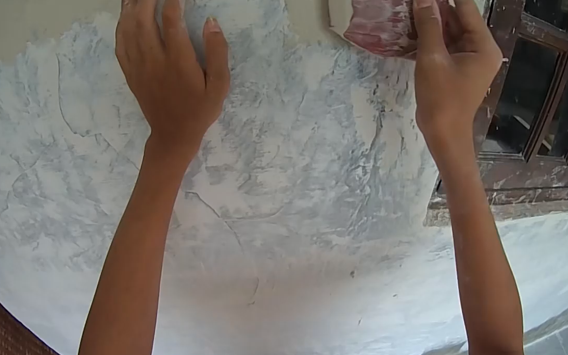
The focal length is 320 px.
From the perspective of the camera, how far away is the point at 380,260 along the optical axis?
483 millimetres

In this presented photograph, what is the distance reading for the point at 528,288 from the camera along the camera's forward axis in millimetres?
676

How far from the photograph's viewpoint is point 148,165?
275 millimetres

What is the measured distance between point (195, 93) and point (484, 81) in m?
0.228

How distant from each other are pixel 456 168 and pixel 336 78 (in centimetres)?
14.4

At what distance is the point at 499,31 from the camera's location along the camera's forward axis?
0.294m

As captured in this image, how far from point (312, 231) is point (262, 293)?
0.169 m

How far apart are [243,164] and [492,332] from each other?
31.5 centimetres

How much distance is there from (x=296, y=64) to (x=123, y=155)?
0.209 metres

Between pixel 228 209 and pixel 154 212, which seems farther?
pixel 228 209

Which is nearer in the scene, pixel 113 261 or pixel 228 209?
pixel 113 261

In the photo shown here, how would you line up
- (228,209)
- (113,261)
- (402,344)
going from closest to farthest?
(113,261) < (228,209) < (402,344)

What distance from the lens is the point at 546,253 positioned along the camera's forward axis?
1.858 ft

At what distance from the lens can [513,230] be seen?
47.7cm

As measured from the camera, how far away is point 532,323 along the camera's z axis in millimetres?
914

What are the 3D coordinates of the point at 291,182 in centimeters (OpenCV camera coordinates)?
(0.8, 0.6, 37.1)

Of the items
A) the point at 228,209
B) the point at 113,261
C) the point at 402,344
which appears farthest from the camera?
the point at 402,344

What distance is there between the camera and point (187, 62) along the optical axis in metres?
0.235

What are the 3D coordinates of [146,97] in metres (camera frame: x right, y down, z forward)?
(-0.122, -0.073, 0.259)

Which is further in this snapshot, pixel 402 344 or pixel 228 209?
pixel 402 344

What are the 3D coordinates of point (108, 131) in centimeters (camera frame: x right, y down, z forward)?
(-18.9, -5.3, 30.4)

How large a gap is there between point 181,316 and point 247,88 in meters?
0.470

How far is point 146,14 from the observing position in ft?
0.658
